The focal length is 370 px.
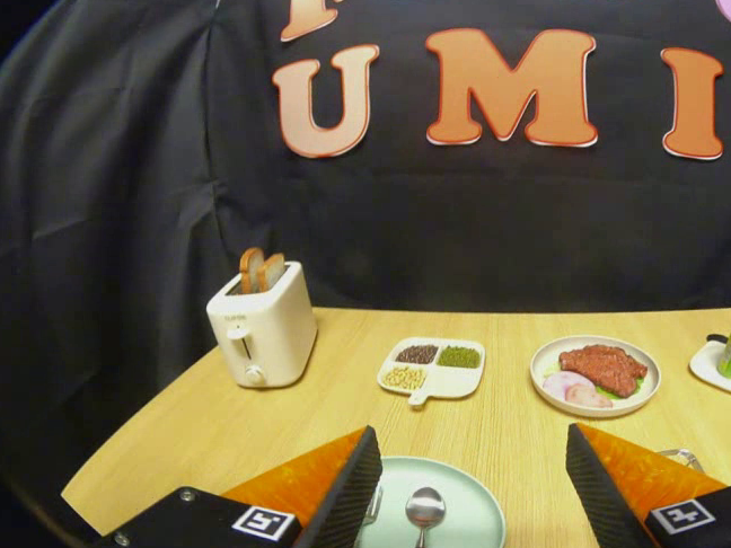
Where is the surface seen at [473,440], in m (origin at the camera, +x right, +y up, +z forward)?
(0.120, -0.237, 0.399)

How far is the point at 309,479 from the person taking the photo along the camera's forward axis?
4.05 inches

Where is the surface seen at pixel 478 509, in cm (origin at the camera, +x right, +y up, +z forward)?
(9.2, -26.9, 28.4)

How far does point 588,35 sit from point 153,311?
1.360 metres

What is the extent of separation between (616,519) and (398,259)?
0.801 metres

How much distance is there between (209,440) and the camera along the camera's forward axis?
0.452 meters

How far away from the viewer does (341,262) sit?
920 millimetres

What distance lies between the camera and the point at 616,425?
350 millimetres

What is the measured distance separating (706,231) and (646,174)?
0.209 metres

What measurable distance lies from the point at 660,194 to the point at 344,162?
700 mm

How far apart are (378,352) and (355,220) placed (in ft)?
1.215

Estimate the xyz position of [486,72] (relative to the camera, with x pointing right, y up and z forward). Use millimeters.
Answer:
(213, 476, 621)

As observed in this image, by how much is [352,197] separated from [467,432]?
2.062 feet

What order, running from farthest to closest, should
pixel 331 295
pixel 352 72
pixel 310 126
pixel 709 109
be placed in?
pixel 331 295 → pixel 310 126 → pixel 352 72 → pixel 709 109

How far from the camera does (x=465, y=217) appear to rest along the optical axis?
2.466 ft

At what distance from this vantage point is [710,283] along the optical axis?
56.0 cm

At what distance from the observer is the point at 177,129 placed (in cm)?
91.1

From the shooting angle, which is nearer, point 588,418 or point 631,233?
point 588,418

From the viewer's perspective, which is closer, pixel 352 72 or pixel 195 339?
pixel 352 72

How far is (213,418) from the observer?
0.502 m

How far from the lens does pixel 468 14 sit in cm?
58.4

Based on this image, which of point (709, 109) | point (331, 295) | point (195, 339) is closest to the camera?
point (709, 109)

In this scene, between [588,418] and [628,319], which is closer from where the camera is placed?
[588,418]
